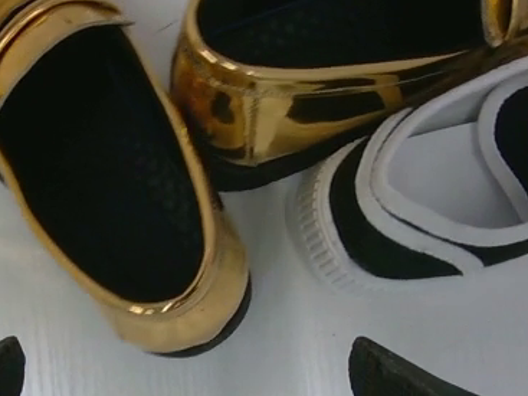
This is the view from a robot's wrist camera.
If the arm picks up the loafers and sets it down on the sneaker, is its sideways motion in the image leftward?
no
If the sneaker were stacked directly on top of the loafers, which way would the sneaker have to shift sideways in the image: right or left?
left
